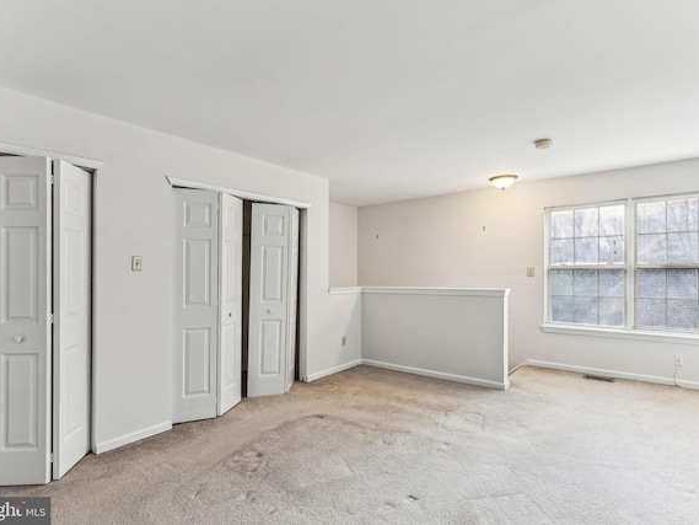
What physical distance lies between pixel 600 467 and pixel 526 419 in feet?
2.60

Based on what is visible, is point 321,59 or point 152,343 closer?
point 321,59

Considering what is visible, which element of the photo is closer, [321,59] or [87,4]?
[87,4]

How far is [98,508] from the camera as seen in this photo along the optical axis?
6.83 ft

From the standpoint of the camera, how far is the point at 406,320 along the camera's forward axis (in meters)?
4.79

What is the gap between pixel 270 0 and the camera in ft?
5.14

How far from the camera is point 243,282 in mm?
4531

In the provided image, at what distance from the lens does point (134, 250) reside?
2948mm

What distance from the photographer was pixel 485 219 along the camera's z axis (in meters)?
5.23

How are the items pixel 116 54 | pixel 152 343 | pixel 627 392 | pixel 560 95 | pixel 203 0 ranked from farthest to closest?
pixel 627 392 → pixel 152 343 → pixel 560 95 → pixel 116 54 → pixel 203 0

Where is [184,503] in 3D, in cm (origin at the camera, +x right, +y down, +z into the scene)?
(-89, 130, 211)

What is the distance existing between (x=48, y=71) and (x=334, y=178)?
287 centimetres

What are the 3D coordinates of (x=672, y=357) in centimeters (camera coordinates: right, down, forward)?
(339, 99, 399)

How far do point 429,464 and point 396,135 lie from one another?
2.44 m

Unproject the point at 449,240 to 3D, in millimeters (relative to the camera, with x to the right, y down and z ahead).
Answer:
(1441, -320, 5568)

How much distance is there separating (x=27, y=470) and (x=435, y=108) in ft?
11.1

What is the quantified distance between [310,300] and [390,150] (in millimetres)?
1898

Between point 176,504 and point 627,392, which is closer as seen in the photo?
point 176,504

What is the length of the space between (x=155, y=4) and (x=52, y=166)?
1402 millimetres

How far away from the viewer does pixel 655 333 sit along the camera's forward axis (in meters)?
4.07

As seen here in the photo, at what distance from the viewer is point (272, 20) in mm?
1698

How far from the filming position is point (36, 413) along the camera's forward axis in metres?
2.37

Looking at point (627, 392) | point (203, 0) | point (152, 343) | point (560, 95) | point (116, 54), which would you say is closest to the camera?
point (203, 0)
